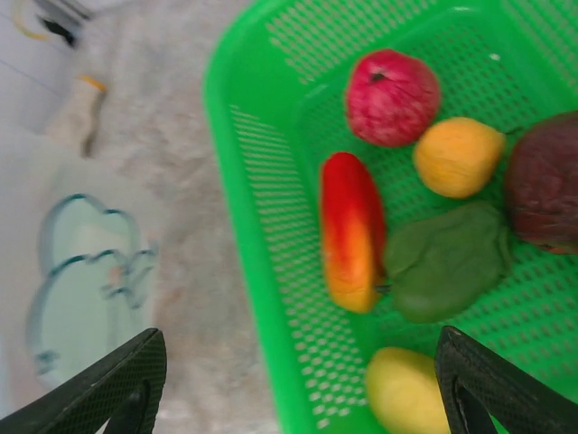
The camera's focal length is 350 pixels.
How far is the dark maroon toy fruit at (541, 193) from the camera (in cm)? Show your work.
Physical size ≈ 7.2 cm
Edge pixels: (541, 121), (541, 247)
Apparent size = 247 - 121 = 126 px
Depth = focal length · physical size / apparent size = 350 · 7.2 / 126 = 20.0 cm
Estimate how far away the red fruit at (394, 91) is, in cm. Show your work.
Physical size ≈ 6.4 cm
Edge pixels: (374, 144), (408, 57)
Apparent size = √((408 - 374)² + (144 - 57)²) = 93 px
Depth = focal length · physical size / apparent size = 350 · 6.4 / 93 = 24.1 cm
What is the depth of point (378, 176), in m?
0.299
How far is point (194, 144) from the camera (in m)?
0.424
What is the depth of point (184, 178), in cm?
41.8
